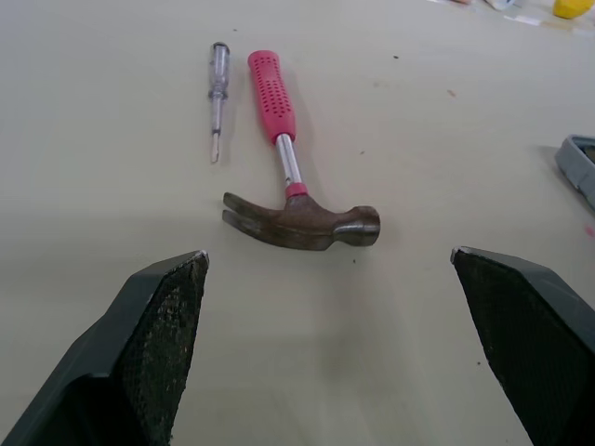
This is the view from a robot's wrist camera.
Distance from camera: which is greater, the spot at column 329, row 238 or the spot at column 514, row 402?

The spot at column 329, row 238.

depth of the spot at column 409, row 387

Approx. 12.2 cm.

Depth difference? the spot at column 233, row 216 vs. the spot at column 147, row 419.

Approx. 8.9 cm.

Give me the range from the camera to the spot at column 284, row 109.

Approx. 19.9 cm.

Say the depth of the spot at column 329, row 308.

Approx. 13.8 cm.

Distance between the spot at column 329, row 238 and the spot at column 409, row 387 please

Approx. 6.2 cm.

